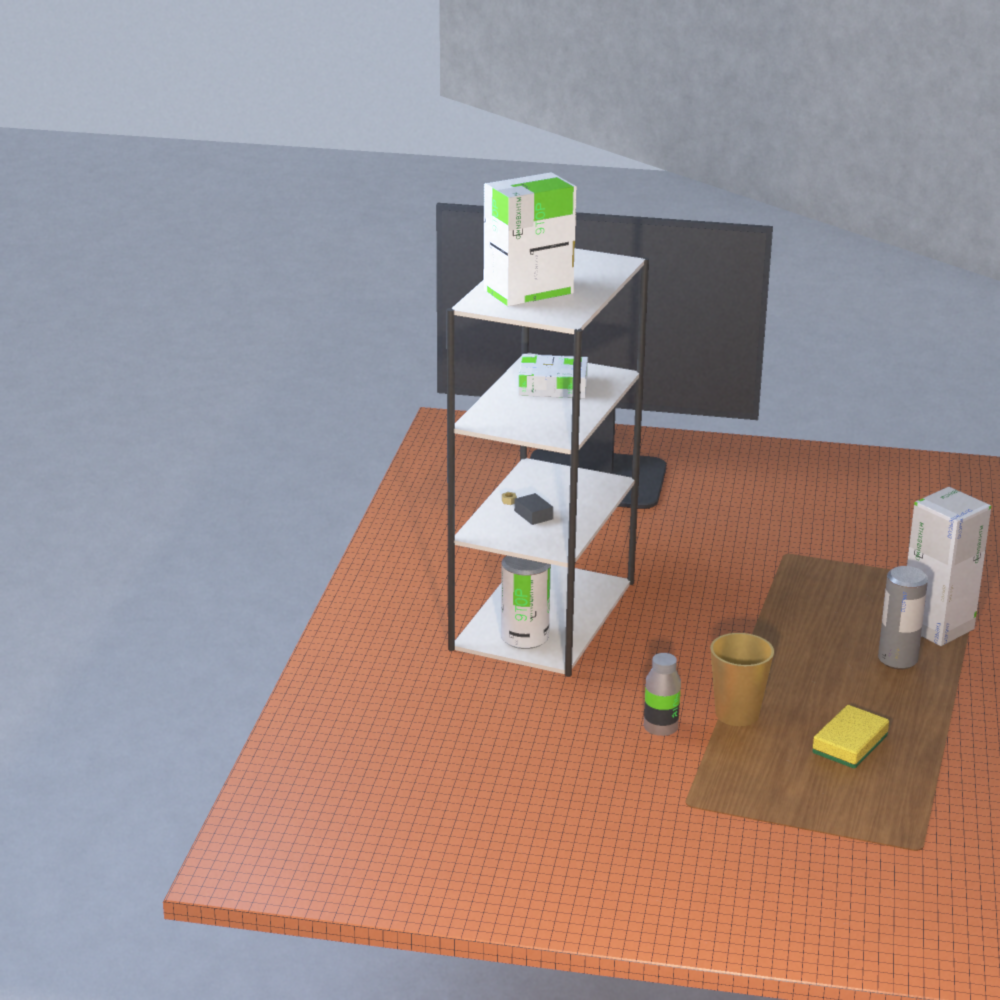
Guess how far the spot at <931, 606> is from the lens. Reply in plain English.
Judging by eye, the spot at <931, 606> is 2.72 m from the camera.
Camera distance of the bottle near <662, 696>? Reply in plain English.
Looking through the camera, the bottle near <662, 696> is about 2.50 m away.
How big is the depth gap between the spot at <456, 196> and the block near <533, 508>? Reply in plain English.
With the block near <533, 508> set to zero depth, the spot at <456, 196> sits at 4.13 m.
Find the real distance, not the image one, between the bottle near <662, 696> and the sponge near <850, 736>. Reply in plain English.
Straight-line distance, the bottle near <662, 696> to the sponge near <850, 736>: 0.24 m.
